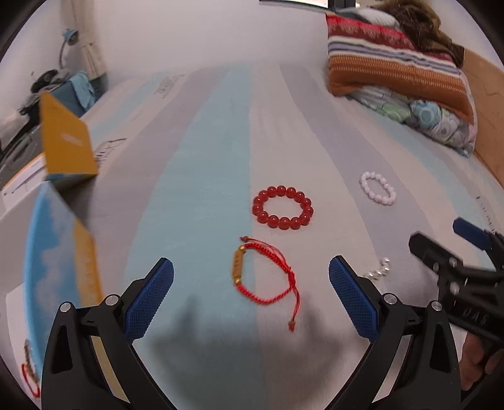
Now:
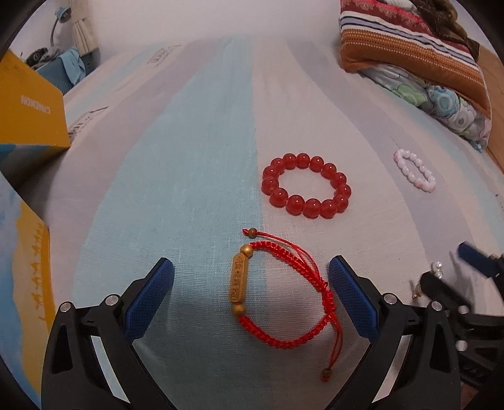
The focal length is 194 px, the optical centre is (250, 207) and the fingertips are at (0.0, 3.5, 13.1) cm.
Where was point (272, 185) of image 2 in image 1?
[258, 209]
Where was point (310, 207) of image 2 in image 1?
[282, 222]
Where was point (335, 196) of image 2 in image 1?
[301, 215]
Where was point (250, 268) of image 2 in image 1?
[244, 259]
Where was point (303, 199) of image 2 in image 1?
[278, 218]
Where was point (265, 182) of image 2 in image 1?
[253, 207]
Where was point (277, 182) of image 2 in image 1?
[261, 207]
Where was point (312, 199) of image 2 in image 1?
[283, 217]
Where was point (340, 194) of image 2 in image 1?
[304, 213]
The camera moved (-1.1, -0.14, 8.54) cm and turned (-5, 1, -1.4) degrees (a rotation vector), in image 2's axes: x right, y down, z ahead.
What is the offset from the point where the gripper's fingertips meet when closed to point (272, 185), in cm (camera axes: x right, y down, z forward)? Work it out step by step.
In image 1: (258, 209)
Lens distortion: small
Corrected for the turn = (258, 209) rotated by (5, -1, 1.4) degrees = (255, 192)
Shift in x = 255 − 272 = -17 px
Pixels from centre = 255 − 250 = 5 px
Depth = (focal length × move right − pixels from centre × move ahead) / shift = (194 × (-1.1) − 5 × 8.54) / (-17) = (-213.4 − 42.7) / (-17) = -256.1 / (-17) = 15.1 cm
Right of the camera = (x − centre x) × depth / focal length = (272 − 250) × 15.1 / 194 = 1.7 cm
Down from the camera = (y − centre y) × depth / focal length = (185 − 207) × 15.1 / 194 = -1.7 cm
Offset = (right, down, depth) − fingertips = (1.7, -1.7, 15.1) − (0.0, 3.5, 13.1) = (1.7, -5.2, 2.0) cm
Between the fingers? no
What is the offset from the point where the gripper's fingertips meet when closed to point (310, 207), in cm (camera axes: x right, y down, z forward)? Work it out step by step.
In image 1: (282, 222)
Lens distortion: small
Corrected for the turn = (282, 222) rotated by (5, -1, 1.4) degrees = (278, 206)
Shift in x = 278 − 310 = -32 px
Pixels from centre = 278 − 250 = 28 px
Depth = (focal length × move right − pixels from centre × move ahead) / shift = (194 × (-1.1) − 28 × 8.54) / (-32) = (-213.4 − 239.12) / (-32) = -452.52 / (-32) = 14.1 cm
Right of the camera = (x − centre x) × depth / focal length = (310 − 250) × 14.1 / 194 = 4.4 cm
Down from the camera = (y − centre y) × depth / focal length = (207 − 207) × 14.1 / 194 = 0.0 cm
Offset = (right, down, depth) − fingertips = (4.4, 0.0, 14.1) − (0.0, 3.5, 13.1) = (4.4, -3.5, 1.0) cm
Between the fingers? no
